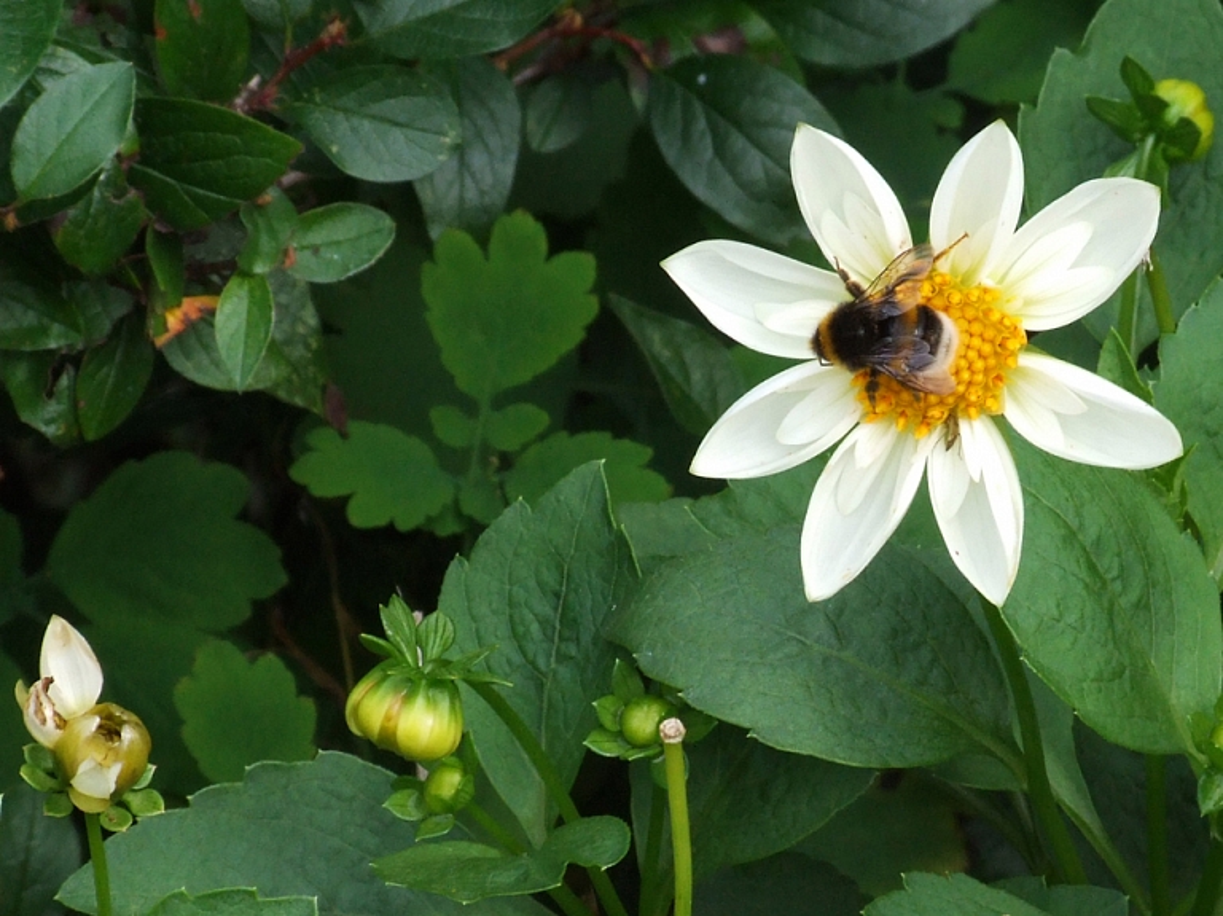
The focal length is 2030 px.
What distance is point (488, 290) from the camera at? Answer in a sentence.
In this image, the depth of point (488, 290) is roughly 13.8 inches.
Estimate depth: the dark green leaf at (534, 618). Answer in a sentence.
The dark green leaf at (534, 618) lies at roughly 11.5 inches from the camera.
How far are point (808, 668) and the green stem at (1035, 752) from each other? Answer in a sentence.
distance from point (808, 668) to the green stem at (1035, 752) is roughly 1.3 inches
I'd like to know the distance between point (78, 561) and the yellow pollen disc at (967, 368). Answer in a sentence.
Taking depth into account, point (78, 561) and the yellow pollen disc at (967, 368) are 6.8 inches apart.
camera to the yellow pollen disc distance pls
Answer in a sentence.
In camera coordinates, the yellow pollen disc has a depth of 10.4 inches.
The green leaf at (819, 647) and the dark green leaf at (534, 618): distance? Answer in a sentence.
The green leaf at (819, 647) and the dark green leaf at (534, 618) sit about 1.7 inches from each other.
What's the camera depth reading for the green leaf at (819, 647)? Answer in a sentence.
The green leaf at (819, 647) lies at roughly 10.9 inches from the camera.
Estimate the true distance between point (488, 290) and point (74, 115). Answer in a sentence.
The 3D distance between point (488, 290) and point (74, 115) comes to 3.6 inches.
